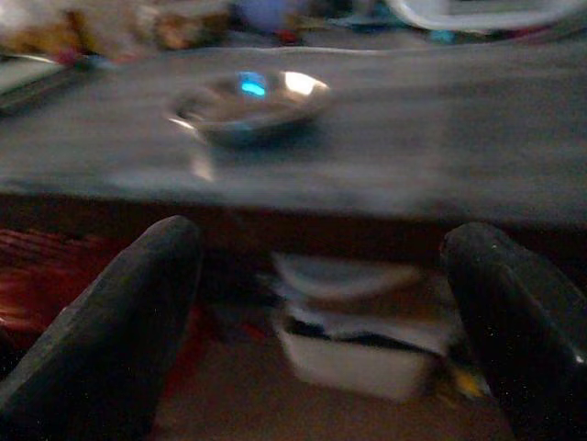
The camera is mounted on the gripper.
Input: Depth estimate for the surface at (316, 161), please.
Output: The surface at (316, 161) sits about 288 millimetres away.
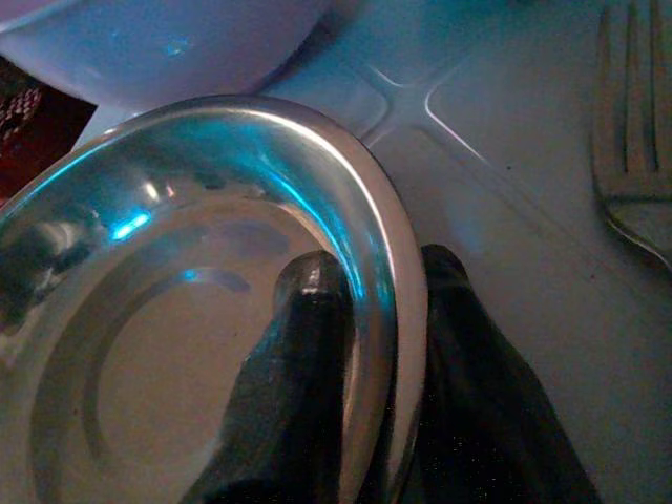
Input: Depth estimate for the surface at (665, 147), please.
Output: The surface at (665, 147) sits about 98 millimetres away.
